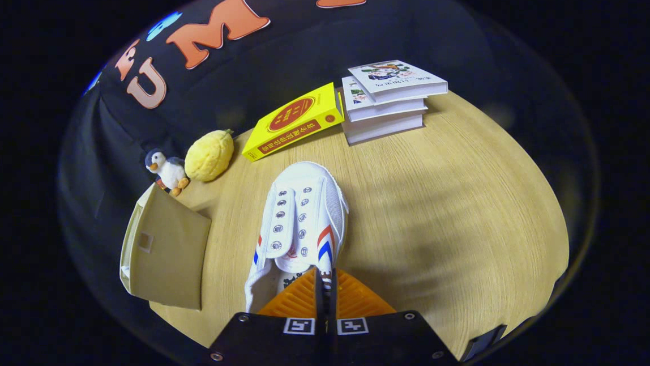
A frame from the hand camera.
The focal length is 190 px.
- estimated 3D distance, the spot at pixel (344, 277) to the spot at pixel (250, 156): 0.399 m.
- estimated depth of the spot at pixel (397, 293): 0.150 m.
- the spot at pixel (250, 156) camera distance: 0.428 m.
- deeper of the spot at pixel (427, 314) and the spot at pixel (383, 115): The spot at pixel (383, 115).
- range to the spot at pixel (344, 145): 0.357 m.
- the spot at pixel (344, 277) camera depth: 0.116 m.
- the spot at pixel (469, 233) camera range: 0.162 m.
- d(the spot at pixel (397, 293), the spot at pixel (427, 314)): 0.047 m.
